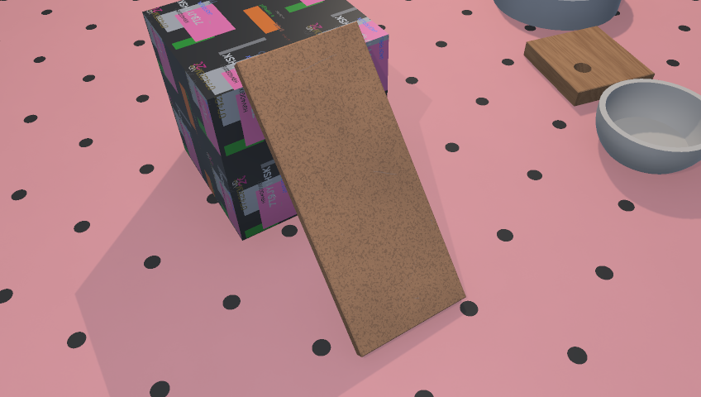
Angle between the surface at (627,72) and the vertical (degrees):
90
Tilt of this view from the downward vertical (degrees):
43
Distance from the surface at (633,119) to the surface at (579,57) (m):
0.060
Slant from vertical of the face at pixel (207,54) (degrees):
90
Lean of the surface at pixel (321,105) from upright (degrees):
44
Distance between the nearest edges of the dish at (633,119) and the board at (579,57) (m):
0.015
